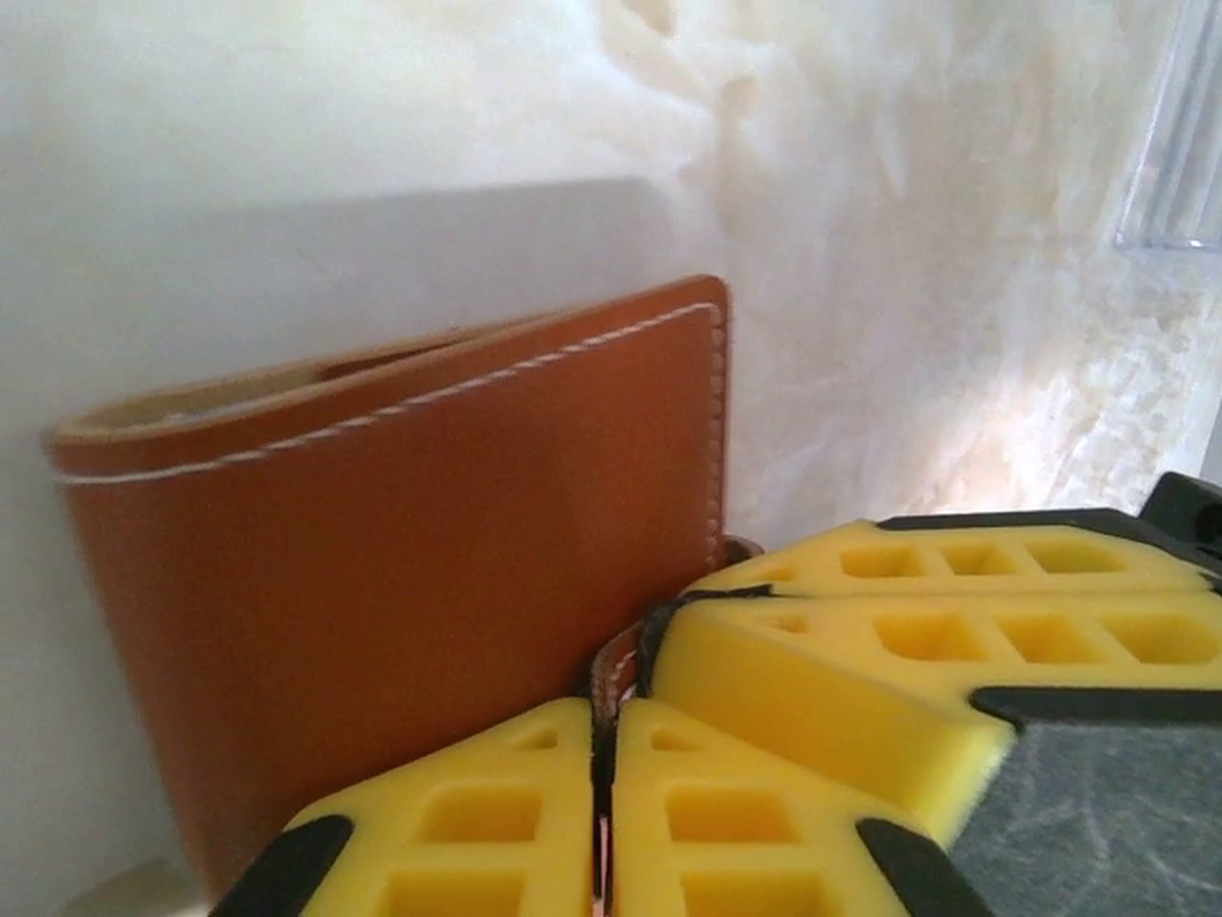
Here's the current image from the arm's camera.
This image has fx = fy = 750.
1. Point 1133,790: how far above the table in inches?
It's 2.7 inches up.
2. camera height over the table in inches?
It's 2.9 inches up.
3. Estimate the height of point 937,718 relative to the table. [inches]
It's 2.1 inches up.
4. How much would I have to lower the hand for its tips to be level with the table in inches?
The drop is 0.7 inches.
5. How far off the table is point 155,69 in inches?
It's 0.0 inches up.
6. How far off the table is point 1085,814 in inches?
It's 2.6 inches up.
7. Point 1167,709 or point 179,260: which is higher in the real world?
Point 1167,709 is higher.
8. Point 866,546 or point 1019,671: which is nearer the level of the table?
Point 866,546 is lower.
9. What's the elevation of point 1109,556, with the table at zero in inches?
It's 2.2 inches up.
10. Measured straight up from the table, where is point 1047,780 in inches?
Its height is 2.4 inches.
